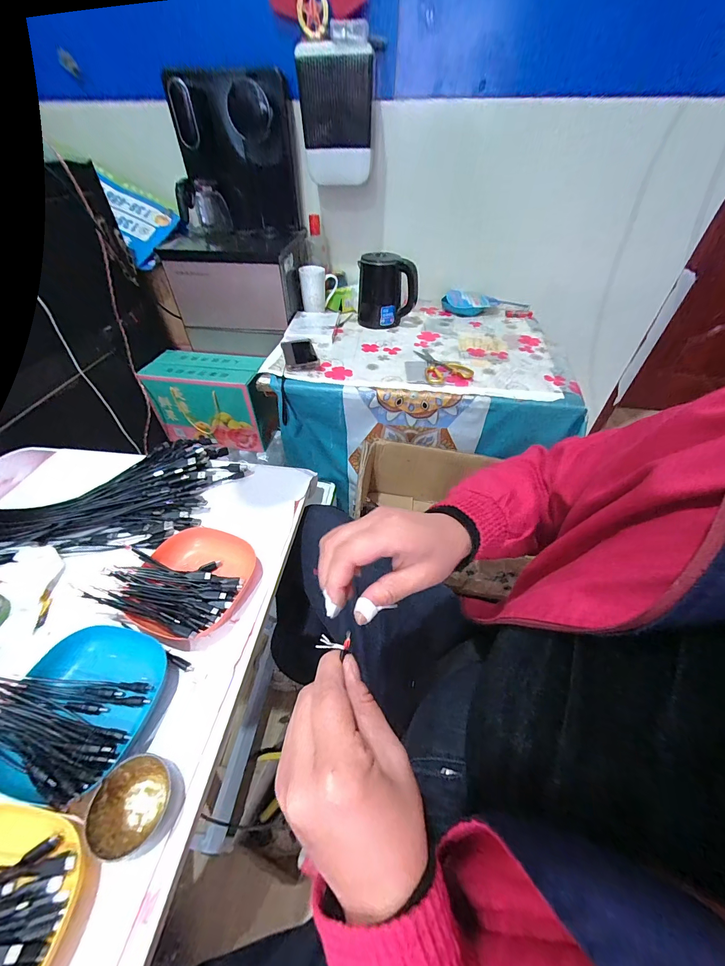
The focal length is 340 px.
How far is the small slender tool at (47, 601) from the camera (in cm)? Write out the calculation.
Edges: (63, 563), (39, 628)
True span across the line of sight ≈ 8.9 cm
Span in the image = sqrt((63 - 39)^2 + (628 - 563)^2) = 69 px
Depth = focal length * true span / span in the image = 340 * 8.9 / 69 = 43.9 cm
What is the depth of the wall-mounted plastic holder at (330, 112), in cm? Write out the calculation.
Edges: (332, 40), (332, 186)
True span across the line of sight ≈ 35.8 cm
Span in the image = 186 - 40 = 146 px
Depth = focal length * true span / span in the image = 340 * 35.8 / 146 = 83.4 cm
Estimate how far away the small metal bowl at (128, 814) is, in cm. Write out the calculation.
Edges: (134, 756), (134, 855)
True span across the line of sight ≈ 8.3 cm
Span in the image = 855 - 756 = 99 px
Depth = focal length * true span / span in the image = 340 * 8.3 / 99 = 28.5 cm
